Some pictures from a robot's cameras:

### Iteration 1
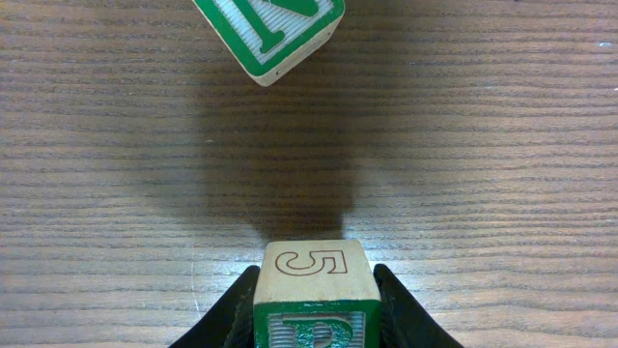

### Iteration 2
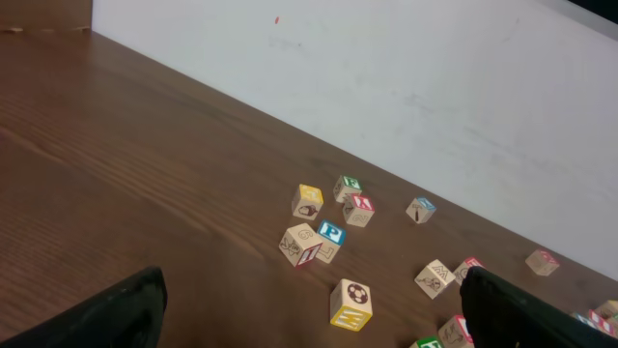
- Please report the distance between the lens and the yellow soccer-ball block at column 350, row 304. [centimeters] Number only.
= 27.9
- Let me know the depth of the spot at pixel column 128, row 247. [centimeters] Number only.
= 27.2
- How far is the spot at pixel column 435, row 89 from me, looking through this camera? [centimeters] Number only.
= 55.3
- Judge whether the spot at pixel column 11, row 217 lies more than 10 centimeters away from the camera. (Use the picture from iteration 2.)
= Yes.
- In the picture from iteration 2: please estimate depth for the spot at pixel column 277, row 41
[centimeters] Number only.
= 57.0
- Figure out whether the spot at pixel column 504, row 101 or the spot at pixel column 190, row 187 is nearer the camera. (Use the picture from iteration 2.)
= spot at pixel column 190, row 187
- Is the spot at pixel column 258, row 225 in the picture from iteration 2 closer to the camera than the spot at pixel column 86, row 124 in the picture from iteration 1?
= No.
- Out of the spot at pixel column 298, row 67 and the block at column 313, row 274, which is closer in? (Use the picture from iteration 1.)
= block at column 313, row 274
